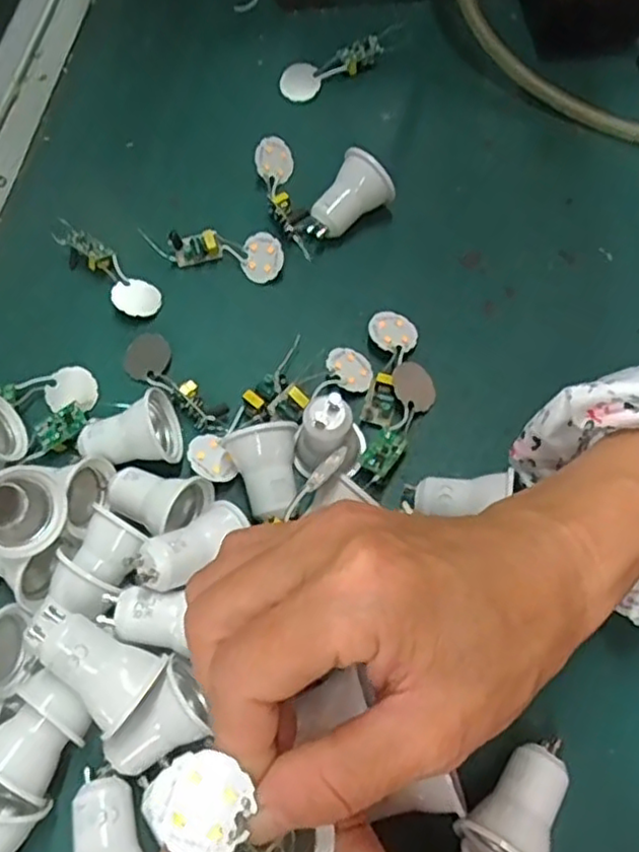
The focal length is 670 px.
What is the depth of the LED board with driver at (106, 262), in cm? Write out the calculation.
Edges: (53, 232), (153, 317)
Actual size ≈ 6.8 cm
Size in pixels = sqrt((153 - 53)^2 + (317 - 232)^2) = 131 px
Depth = focal length * actual size / size in pixels = 670 * 6.8 / 131 = 34.8 cm
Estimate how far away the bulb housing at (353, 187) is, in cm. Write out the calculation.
Edges: (370, 153), (318, 237)
Actual size ≈ 5.2 cm
Size in pixels = sqrt((370 - 318)^2 + (237 - 153)^2) = 99 px
Depth = focal length * actual size / size in pixels = 670 * 5.2 / 99 = 35.2 cm
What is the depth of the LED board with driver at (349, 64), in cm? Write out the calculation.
Edges: (281, 93), (400, 25)
Actual size ≈ 8.5 cm
Size in pixels = sqrt((400 - 281)^2 + (93 - 25)^2) = 137 px
Depth = focal length * actual size / size in pixels = 670 * 8.5 / 137 = 41.6 cm
